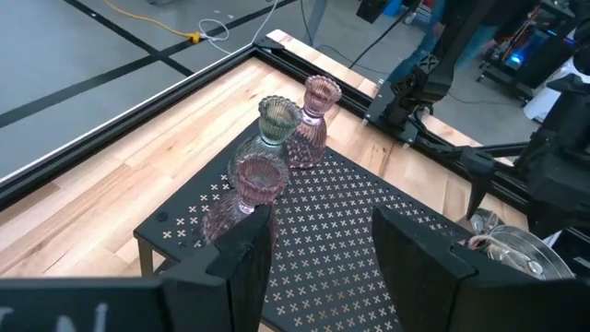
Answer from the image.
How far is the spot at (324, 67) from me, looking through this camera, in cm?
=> 79.0 centimetres
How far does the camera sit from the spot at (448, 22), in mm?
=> 528 millimetres
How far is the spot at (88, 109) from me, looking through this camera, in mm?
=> 1541 millimetres
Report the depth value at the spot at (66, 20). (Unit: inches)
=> 76.6 inches
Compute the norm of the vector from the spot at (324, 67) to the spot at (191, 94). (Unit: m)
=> 0.374 metres
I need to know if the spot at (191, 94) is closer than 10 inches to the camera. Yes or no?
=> no
